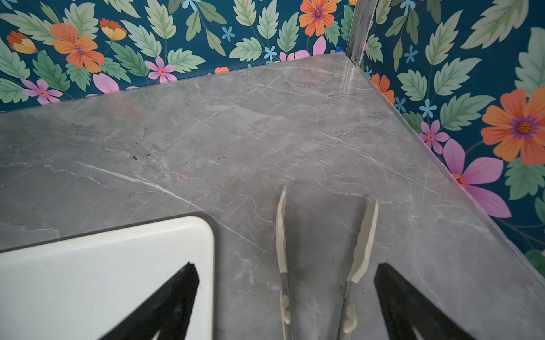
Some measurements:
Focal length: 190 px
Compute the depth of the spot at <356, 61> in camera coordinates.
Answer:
0.509 m
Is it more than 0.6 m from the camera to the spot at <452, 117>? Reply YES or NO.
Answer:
NO
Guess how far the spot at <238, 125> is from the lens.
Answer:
0.344 m
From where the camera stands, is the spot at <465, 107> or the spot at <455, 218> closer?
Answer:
the spot at <455, 218>
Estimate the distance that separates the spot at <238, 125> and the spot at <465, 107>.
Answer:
0.361 m
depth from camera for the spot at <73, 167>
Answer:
0.305 m
